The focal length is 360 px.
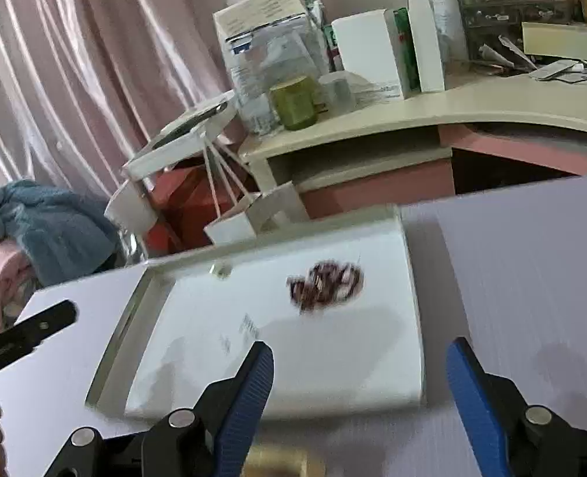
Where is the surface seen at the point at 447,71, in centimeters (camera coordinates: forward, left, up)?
(70.5, -33.5, 38.9)

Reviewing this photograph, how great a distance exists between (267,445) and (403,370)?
4.13 inches

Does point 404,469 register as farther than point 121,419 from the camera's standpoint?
No

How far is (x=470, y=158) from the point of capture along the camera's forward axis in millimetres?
645

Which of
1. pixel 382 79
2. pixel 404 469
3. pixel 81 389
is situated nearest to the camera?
pixel 404 469

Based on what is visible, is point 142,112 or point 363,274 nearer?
point 363,274

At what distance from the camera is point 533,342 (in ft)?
0.61

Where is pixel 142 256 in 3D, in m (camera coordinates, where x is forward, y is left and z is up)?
(0.921, 0.415, -0.044)

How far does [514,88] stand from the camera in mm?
543

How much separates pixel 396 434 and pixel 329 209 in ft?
1.92

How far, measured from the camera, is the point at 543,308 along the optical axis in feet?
0.66

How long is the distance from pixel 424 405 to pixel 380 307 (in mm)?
93

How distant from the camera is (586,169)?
41.2cm

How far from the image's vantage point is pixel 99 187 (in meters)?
1.18

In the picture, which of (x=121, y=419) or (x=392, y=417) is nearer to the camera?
(x=392, y=417)

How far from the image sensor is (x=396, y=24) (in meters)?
0.58

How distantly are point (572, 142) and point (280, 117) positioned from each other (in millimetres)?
540

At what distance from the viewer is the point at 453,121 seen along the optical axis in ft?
1.76

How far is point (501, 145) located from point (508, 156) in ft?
0.07

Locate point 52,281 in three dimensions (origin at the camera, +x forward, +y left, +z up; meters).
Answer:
(0.921, 0.753, -0.115)

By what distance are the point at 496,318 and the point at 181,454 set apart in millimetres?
222

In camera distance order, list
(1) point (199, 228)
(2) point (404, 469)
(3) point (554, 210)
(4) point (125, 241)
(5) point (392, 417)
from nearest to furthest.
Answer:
(2) point (404, 469)
(5) point (392, 417)
(3) point (554, 210)
(1) point (199, 228)
(4) point (125, 241)

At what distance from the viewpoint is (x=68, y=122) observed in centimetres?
101.4
